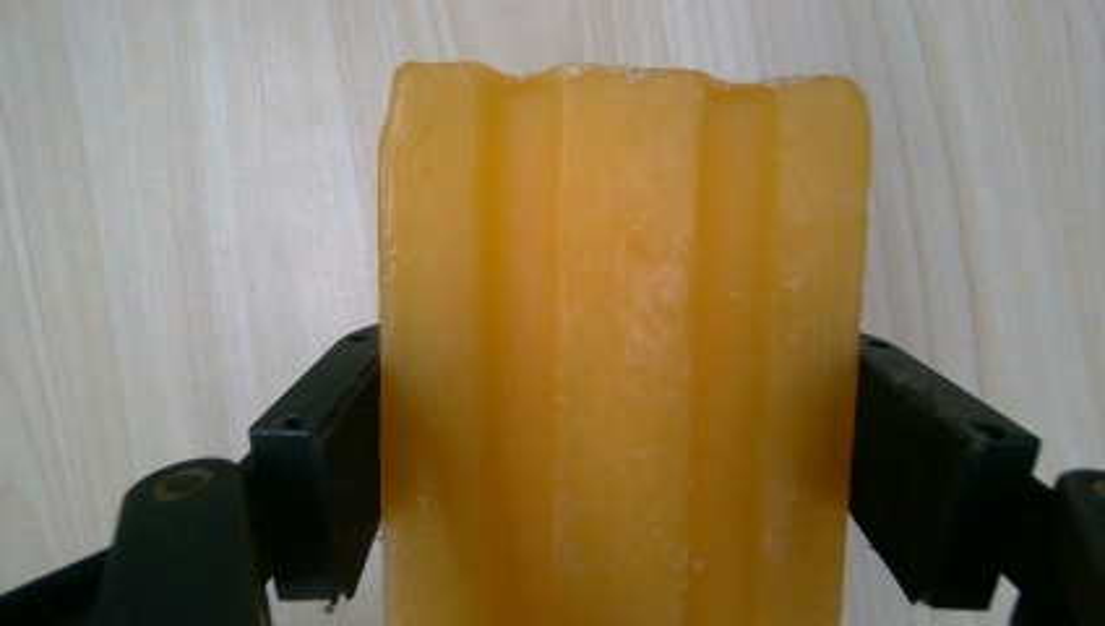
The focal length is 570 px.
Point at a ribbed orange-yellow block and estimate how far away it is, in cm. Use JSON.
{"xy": [624, 207], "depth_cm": 7.5}
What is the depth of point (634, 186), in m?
0.075
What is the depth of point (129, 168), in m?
0.177
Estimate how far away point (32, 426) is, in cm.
17.5
